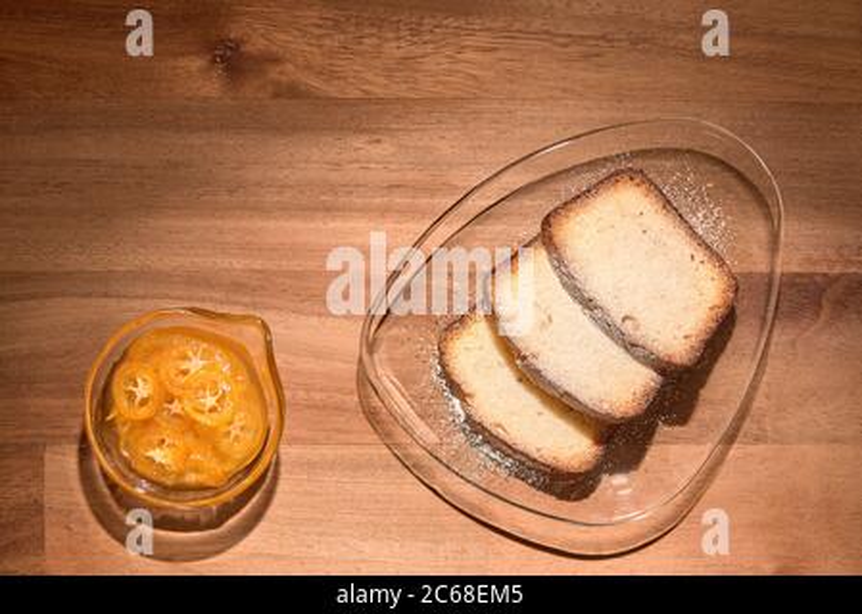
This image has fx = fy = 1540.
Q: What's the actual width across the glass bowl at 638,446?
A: 197 millimeters
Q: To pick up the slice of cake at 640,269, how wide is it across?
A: 68 millimeters
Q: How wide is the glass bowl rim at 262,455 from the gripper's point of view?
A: 102 millimeters
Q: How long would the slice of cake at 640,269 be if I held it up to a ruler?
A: 100 millimeters
